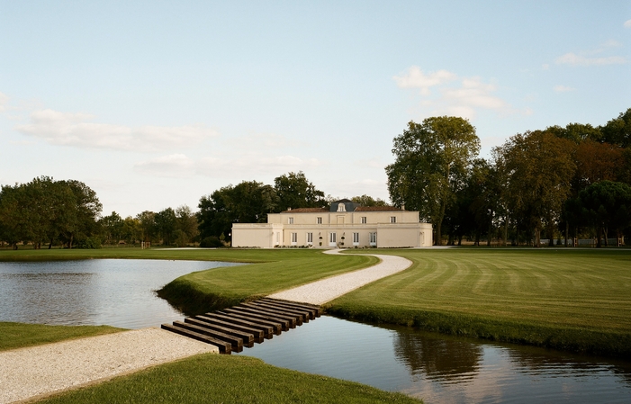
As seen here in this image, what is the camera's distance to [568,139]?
218ft

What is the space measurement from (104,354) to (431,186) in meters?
57.8

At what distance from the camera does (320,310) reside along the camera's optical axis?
15.9 meters

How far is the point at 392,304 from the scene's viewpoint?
15641 millimetres

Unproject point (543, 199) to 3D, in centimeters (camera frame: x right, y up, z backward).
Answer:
(2576, 31, -5506)

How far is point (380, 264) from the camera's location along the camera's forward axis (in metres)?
32.0

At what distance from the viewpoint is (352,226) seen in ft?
229

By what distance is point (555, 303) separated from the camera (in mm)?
14883

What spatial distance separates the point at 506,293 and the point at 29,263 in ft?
139

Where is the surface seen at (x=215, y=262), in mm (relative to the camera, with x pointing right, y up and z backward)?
(-8536, -5153, -41594)

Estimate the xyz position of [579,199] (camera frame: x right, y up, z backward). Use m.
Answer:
(28.25, 0.29, -52.16)

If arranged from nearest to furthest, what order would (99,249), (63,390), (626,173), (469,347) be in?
(63,390) → (469,347) → (626,173) → (99,249)

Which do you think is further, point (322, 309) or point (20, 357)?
point (322, 309)

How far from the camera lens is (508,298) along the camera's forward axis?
16.1 meters

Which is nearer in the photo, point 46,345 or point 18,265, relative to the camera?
point 46,345

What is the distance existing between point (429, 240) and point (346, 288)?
1994 inches

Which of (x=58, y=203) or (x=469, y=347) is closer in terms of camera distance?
(x=469, y=347)

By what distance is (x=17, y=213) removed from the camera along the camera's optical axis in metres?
68.5

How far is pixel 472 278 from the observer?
2166cm

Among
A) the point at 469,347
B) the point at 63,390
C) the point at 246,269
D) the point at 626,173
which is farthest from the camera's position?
the point at 626,173

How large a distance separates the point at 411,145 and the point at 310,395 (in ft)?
212

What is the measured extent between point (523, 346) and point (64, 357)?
10.1 m

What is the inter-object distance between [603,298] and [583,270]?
34.0 ft
